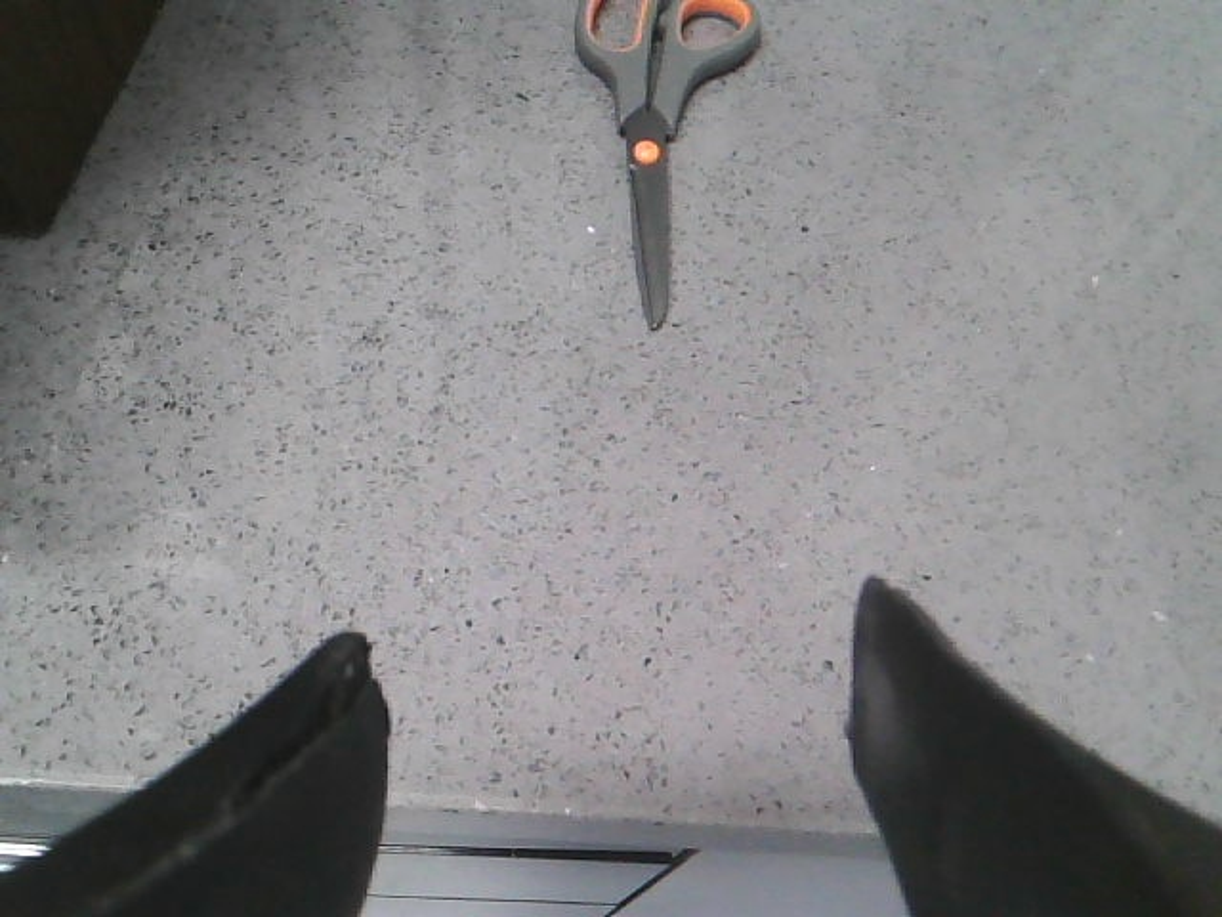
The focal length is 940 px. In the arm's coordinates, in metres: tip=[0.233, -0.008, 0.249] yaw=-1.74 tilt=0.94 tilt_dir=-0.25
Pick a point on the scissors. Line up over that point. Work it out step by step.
Scissors: at (652, 75)
Spot straight below the gripper: (572, 879)
Offset right in the image: about 0.030 m
Offset up in the image: about 0.304 m
Image right, in the arm's axes = (cos(yaw), sin(yaw)) = (cos(-1.74), sin(-1.74)) = (-0.168, -0.986)
Image up, in the arm's axes = (-sin(yaw), cos(yaw)) = (0.986, -0.168)
Move = offset right * image right + offset up * image up = 0.030 * (-0.168, -0.986) + 0.304 * (0.986, -0.168) = (0.295, -0.081) m
New position = tip + move = (0.233, -0.008) + (0.295, -0.081) = (0.528, -0.089) m
Length of the move = sqrt(0.295^2 + (-0.081)^2) = 0.306 m
Lined up before moving (within 0.02 m)? 0.306 >= 0.02, so no
